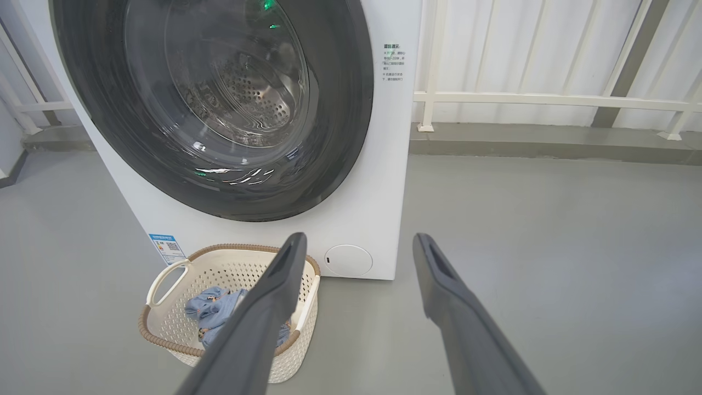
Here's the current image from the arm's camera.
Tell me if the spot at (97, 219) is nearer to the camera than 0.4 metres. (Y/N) N
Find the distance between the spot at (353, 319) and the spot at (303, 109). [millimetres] 425
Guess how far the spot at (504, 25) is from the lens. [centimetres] 105.1
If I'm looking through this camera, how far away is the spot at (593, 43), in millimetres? 1045
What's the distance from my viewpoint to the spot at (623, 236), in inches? 28.8
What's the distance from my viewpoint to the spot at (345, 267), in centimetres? 61.0
